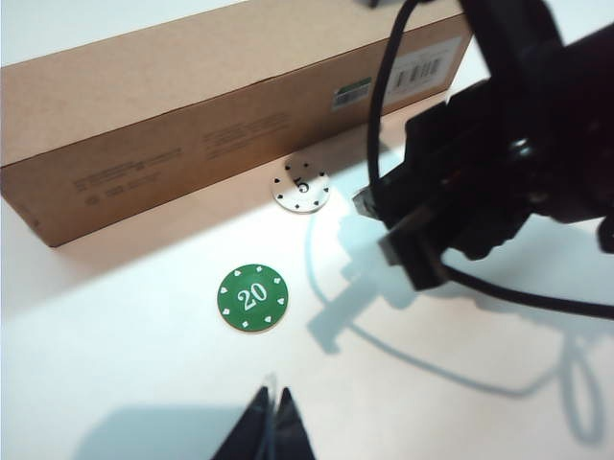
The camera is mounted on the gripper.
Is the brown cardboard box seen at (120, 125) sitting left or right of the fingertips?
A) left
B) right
A)
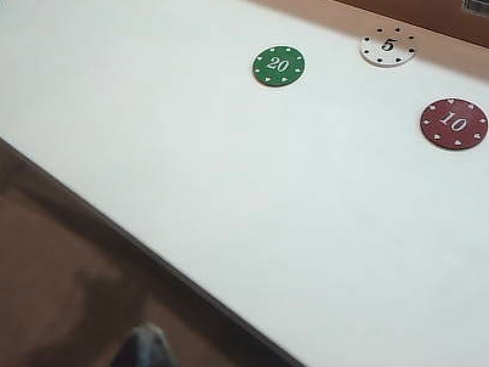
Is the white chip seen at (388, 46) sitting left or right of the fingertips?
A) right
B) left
A)
